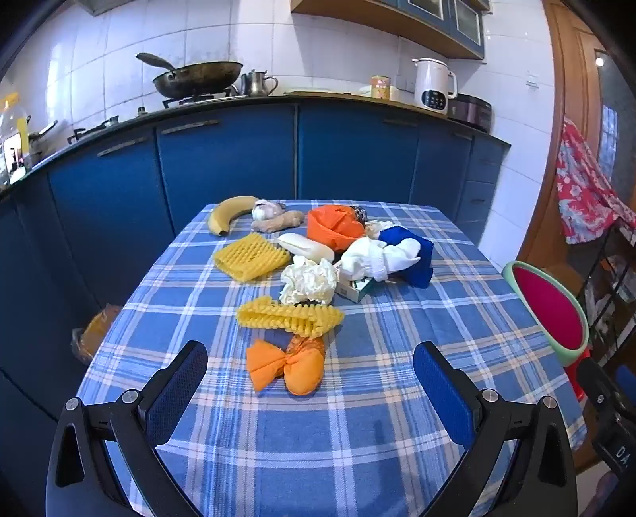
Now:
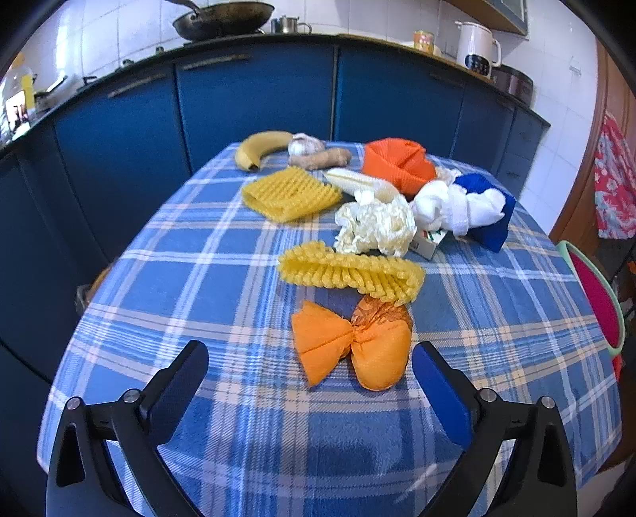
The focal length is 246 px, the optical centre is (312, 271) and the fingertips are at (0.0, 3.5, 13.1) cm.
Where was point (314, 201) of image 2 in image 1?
[266, 263]
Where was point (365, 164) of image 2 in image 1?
[308, 227]
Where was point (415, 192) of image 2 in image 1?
[346, 248]
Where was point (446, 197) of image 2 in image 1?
[367, 252]
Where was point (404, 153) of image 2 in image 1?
[335, 218]
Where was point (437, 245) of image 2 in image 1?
[361, 291]
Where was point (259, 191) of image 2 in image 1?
[226, 257]
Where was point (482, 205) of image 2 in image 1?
[396, 255]
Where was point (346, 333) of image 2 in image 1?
[279, 358]
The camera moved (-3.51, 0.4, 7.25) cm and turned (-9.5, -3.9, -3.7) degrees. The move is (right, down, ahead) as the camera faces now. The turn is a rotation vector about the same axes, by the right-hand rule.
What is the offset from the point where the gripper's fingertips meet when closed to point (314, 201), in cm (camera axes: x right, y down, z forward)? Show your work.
Match in image 1: (266, 263)
Lens distortion: small
Without the rotation = (266, 263) rotated by (9.5, 3.9, 3.7) degrees = (284, 219)
Parallax in x = 284 - 314 = -30 px
Pixels from centre = 284 - 312 = -28 px
Depth = (focal length * move right - pixels from centre * move ahead) / parallax = (246 * (-3.51) - (-28) * 7.25) / (-30) = (-863.46 - (-203)) / (-30) = -660.46 / (-30) = 22.0 cm
Right of the camera ~ 0.2 cm
Down from the camera ~ -6.5 cm
Offset = (right, down, depth) - fingertips = (0.2, -6.5, 22.0) - (0.0, 3.5, 13.1) = (0.2, -10.0, 8.9) cm
If I closed now, would that point be between the fingertips? no
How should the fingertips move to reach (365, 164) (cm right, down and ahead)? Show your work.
Match in image 1: (308, 227)
Lens distortion: too large to triangulate
Depth by eye ~ 24.2 cm
Right of the camera ~ 5.7 cm
Down from the camera ~ -11.6 cm
Offset = (right, down, depth) - fingertips = (5.7, -11.6, 24.2) - (0.0, 3.5, 13.1) = (5.7, -15.1, 11.1) cm
If I closed now, would that point be between the fingertips? no
